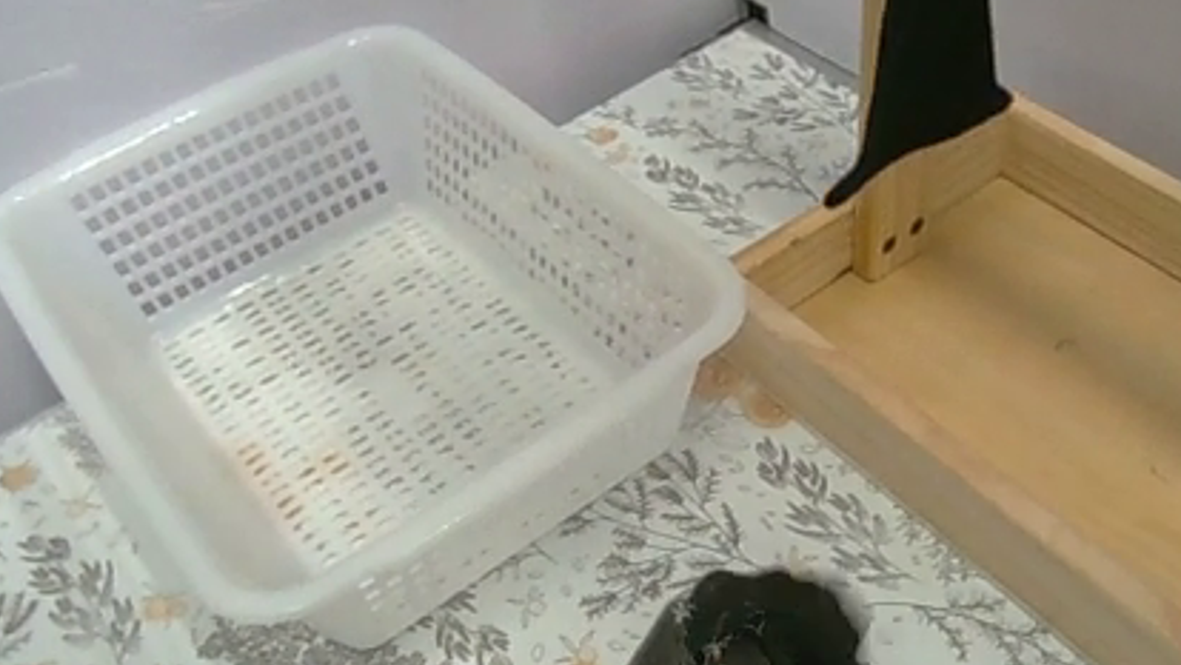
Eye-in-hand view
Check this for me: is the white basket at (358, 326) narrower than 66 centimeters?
Yep.
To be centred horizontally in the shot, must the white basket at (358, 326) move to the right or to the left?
right
